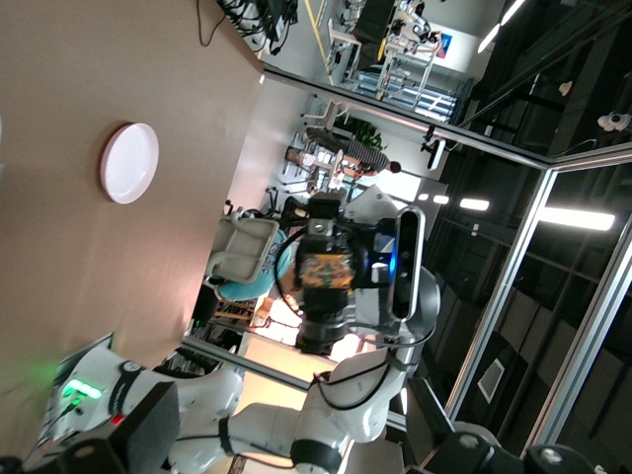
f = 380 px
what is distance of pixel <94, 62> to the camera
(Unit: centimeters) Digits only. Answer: 67.2
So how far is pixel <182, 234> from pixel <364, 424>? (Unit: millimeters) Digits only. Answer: 902
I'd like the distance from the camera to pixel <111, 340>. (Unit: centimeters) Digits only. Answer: 105.2
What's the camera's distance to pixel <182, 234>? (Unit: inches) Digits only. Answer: 51.0
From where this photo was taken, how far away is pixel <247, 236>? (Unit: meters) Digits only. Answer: 2.659
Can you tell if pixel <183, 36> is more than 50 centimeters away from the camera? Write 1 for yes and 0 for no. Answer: 1
